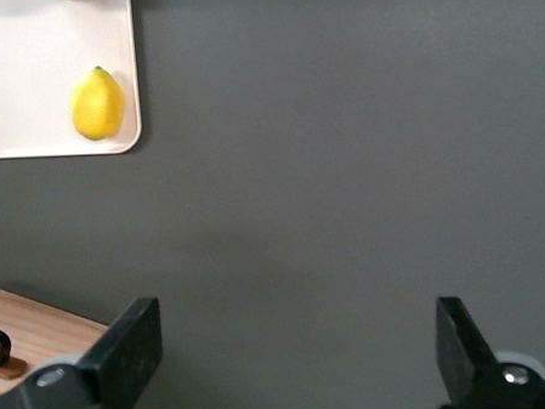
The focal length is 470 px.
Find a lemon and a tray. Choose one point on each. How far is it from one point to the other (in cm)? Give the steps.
Lemon: pixel (96, 98), depth ≈ 53.2 cm
Tray: pixel (13, 46), depth ≈ 57.3 cm
Offset across the image ≈ 14.1 cm
Depth offset = 57.3 - 53.2 = 4.1 cm
Distance = √(offset across the image² + depth offset²) = √(14.1² + 4.1²) = 14.7 cm
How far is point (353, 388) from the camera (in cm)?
60.8
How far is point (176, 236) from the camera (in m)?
0.592
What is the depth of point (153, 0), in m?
0.561
